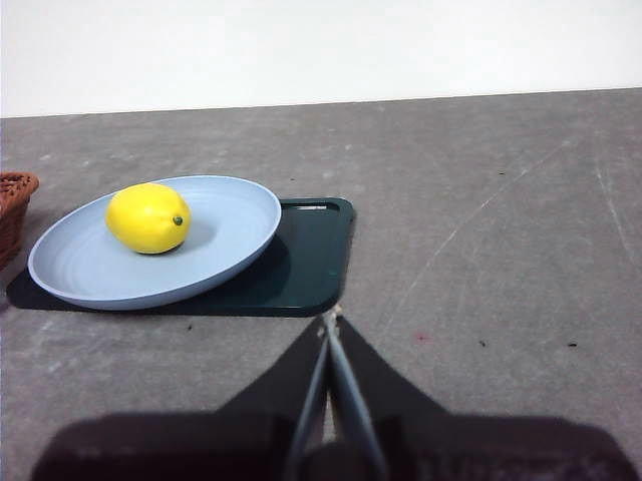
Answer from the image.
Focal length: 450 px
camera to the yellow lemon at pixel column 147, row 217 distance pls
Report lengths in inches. around 13.7 inches
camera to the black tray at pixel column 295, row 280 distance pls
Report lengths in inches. around 13.5 inches
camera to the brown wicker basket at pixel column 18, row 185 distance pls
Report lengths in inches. around 15.4 inches
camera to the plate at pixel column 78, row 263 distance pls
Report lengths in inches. around 14.5 inches
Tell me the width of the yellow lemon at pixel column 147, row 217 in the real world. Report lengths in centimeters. around 6.6 centimeters
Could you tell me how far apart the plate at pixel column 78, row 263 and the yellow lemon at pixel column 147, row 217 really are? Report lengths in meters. around 0.076 meters
